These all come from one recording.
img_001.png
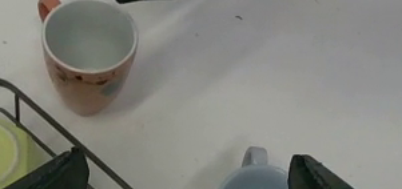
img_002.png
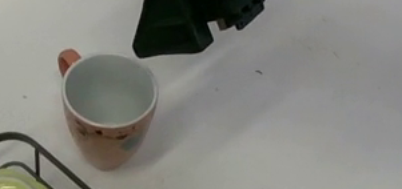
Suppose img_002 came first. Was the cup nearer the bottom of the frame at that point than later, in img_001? yes
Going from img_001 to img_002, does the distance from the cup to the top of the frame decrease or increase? increase
